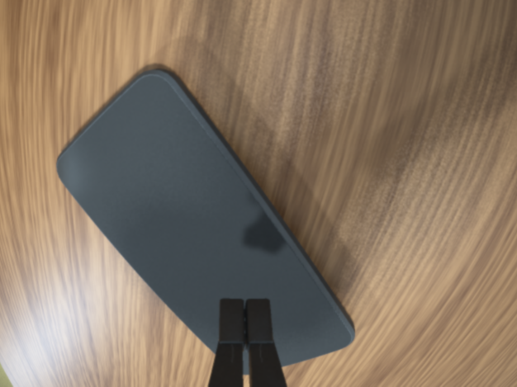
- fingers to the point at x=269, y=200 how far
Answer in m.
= 0.041
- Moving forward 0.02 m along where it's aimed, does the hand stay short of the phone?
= Yes
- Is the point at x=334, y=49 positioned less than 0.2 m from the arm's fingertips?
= Yes
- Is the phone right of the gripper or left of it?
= left
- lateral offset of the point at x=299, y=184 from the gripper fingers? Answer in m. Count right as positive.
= +0.020
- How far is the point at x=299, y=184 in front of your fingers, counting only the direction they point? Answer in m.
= 0.033
